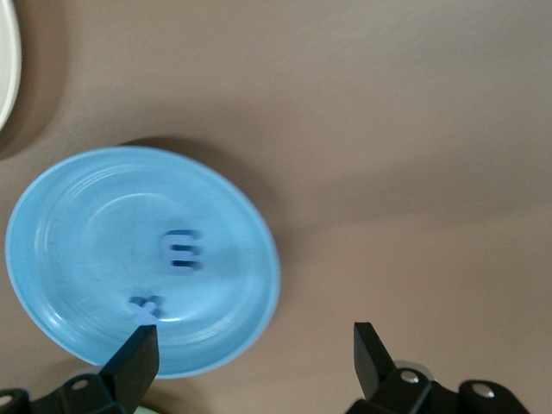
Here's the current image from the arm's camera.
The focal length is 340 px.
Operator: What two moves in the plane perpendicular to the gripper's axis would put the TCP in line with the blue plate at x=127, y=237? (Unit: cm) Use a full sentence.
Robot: Aligning the claw with the blue plate at x=127, y=237 in the gripper's frame takes 10.5 centimeters to the left and 2.6 centimeters up.
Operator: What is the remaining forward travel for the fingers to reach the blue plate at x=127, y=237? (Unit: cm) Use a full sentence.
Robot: Only counting the approach direction, the blue plate at x=127, y=237 is forward of the fingertip plane by 9.7 centimeters.
